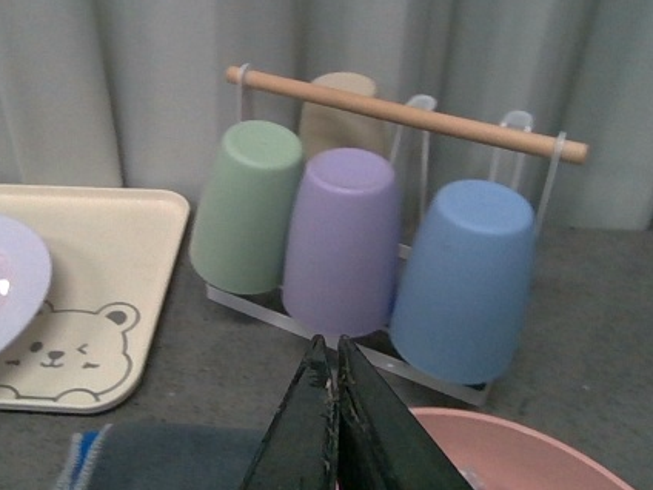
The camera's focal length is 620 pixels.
Q: Distance of point (128, 404) from camera < 100 cm?
A: yep
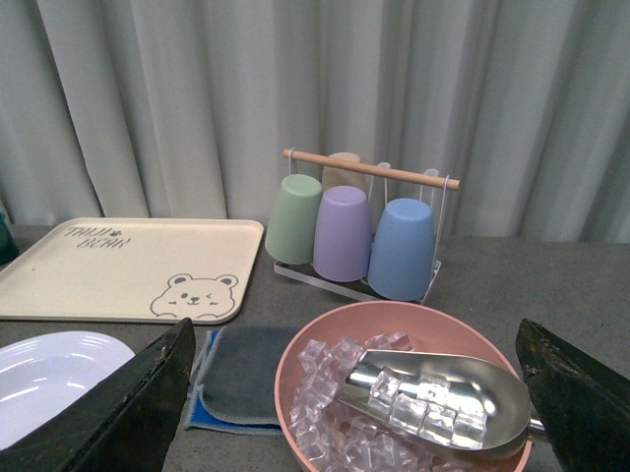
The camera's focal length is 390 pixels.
Q: Distance of point (136, 16) from camera < 21 cm?
A: nope
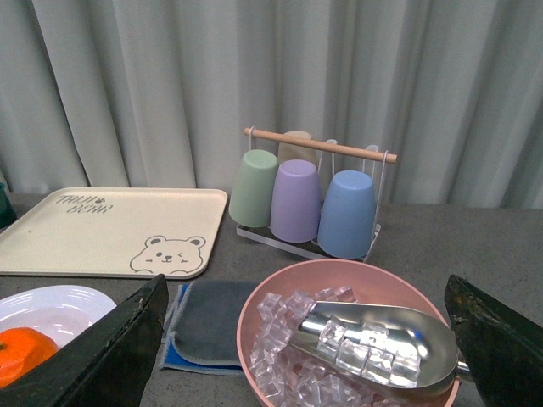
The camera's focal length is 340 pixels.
Q: Distance of point (419, 33) from camera < 40 cm?
A: nope
